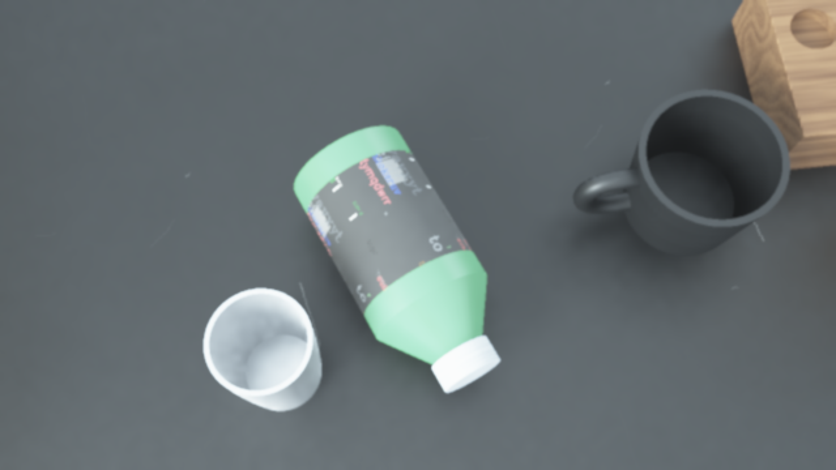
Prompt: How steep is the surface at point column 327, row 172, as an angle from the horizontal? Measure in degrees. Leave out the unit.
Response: 29

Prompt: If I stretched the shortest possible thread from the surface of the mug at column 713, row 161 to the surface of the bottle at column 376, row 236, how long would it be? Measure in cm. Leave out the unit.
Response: 5.9

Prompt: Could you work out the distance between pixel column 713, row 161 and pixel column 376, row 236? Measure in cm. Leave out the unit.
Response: 20.0

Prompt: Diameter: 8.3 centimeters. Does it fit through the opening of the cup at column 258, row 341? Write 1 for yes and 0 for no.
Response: 0

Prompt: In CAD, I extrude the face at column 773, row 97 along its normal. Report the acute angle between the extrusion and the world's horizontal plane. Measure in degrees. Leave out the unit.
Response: 0

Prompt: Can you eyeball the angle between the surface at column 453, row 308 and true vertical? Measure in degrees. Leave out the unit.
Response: 53

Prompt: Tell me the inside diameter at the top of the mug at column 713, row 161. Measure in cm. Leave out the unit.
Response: 6.6

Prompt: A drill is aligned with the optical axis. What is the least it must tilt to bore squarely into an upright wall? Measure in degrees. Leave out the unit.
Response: 71

